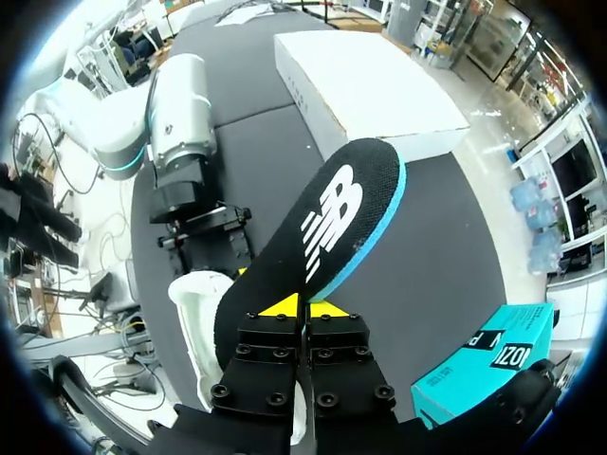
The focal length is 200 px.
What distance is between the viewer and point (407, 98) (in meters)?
0.254

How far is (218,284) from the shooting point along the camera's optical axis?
0.198 metres

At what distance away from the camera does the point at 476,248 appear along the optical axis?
0.290m

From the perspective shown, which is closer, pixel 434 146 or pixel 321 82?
pixel 321 82

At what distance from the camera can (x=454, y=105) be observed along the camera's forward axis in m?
0.268

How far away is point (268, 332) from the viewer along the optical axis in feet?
0.247

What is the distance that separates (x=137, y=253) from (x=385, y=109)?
0.482 m

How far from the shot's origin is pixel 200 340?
200 mm

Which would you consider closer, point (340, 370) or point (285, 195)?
point (340, 370)

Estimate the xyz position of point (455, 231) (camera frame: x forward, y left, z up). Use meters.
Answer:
(0.299, -0.281, -0.016)

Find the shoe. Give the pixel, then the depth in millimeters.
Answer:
(194,314), 207 millimeters

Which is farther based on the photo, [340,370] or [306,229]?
[306,229]

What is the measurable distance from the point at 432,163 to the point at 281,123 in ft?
1.019

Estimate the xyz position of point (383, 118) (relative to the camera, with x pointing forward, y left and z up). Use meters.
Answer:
(0.235, -0.108, 0.144)

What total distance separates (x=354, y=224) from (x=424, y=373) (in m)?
0.343

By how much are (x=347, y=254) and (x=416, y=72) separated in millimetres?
447

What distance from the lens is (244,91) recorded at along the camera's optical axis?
0.379 metres

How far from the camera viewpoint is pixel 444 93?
27.7cm
